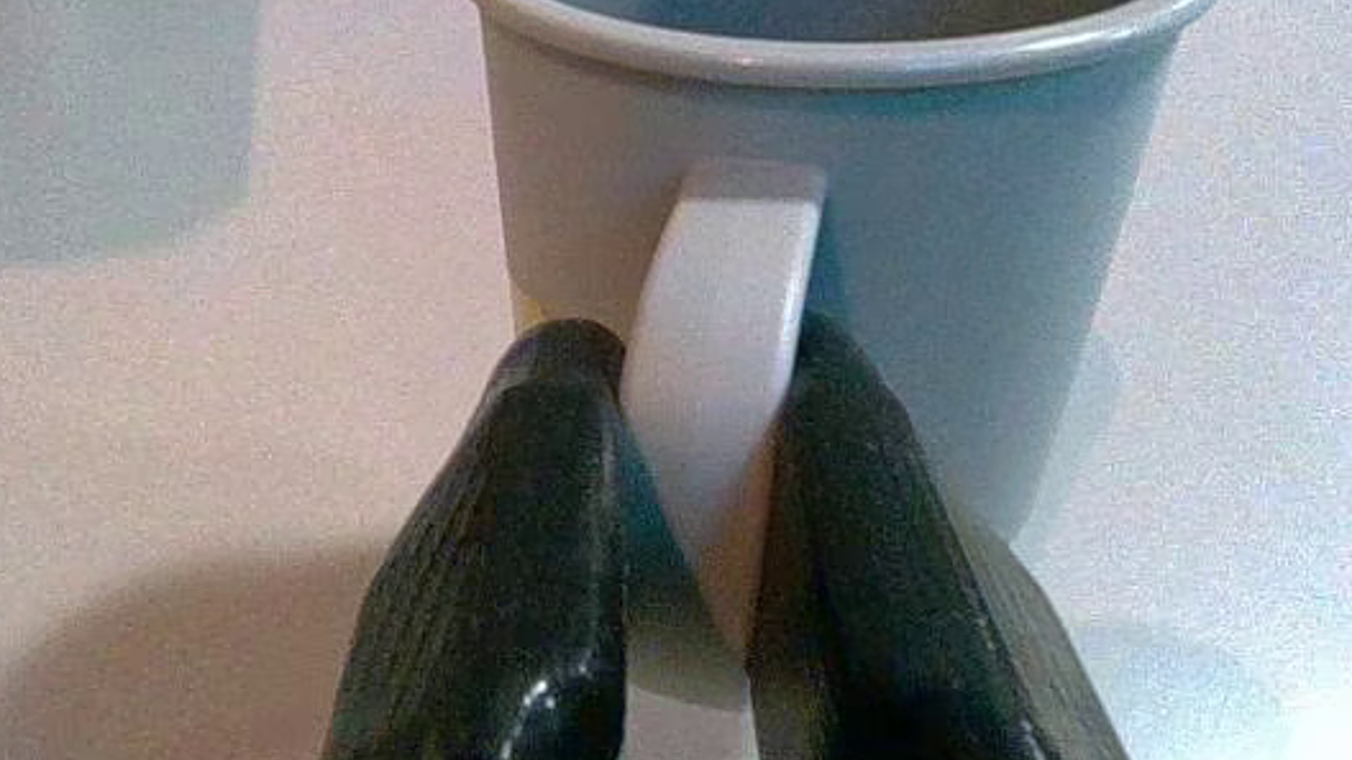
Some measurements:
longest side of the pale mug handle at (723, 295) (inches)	1.3
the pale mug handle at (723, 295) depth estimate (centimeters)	8.0
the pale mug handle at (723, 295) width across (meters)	0.012
